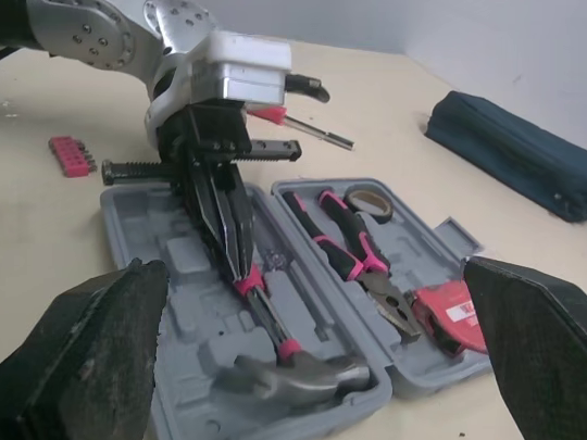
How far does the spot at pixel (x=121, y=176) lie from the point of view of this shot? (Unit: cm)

around 25.0 cm

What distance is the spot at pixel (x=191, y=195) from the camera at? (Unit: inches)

around 10.0 in

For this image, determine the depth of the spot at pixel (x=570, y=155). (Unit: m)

around 0.542 m

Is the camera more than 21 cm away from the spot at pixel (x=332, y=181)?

yes

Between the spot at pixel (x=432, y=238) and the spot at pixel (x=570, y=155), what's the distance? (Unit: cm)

around 32.0 cm

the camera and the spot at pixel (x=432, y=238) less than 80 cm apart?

yes

